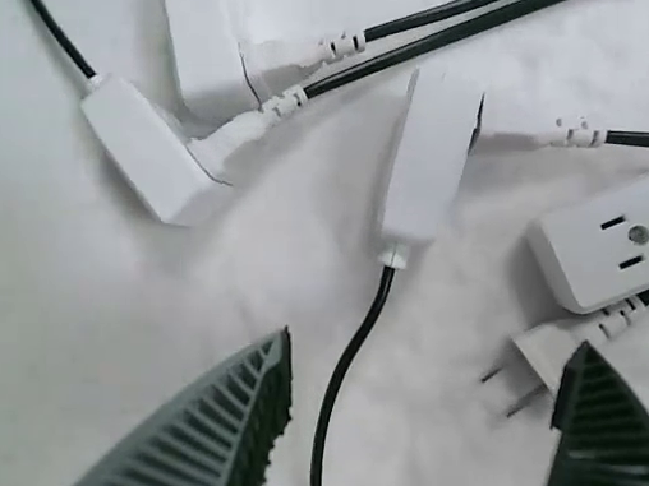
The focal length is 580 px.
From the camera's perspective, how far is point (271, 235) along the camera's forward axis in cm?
20.0

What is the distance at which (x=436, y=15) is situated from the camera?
0.187 m

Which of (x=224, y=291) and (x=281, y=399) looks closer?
(x=281, y=399)

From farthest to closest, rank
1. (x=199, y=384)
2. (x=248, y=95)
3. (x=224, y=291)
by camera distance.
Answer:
(x=224, y=291) > (x=248, y=95) > (x=199, y=384)

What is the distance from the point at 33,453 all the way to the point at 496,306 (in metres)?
0.176

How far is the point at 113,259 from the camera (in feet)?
0.689

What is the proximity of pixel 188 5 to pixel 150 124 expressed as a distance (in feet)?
0.125

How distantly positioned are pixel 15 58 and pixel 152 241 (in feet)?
0.288

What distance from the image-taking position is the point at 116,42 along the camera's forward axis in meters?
0.210

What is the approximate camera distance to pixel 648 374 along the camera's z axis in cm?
18.1

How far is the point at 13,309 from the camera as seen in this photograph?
21.6cm

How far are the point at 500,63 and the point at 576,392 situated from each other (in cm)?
12.0

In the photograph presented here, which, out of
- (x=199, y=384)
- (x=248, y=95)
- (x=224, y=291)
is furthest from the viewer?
(x=224, y=291)

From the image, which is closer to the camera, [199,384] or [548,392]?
[199,384]

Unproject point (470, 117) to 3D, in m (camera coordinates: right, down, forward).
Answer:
(0.041, -0.035, 0.162)

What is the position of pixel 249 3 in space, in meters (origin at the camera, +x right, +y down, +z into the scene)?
(-0.026, -0.084, 0.201)

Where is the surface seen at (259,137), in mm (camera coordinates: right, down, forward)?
(-20, -34, 182)

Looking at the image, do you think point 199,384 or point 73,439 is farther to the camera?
point 73,439

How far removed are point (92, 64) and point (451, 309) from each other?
0.155 metres

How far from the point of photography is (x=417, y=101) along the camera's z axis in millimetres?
163

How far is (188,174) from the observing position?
175 millimetres

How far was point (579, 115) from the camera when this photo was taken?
184 millimetres

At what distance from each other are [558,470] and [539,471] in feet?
0.347
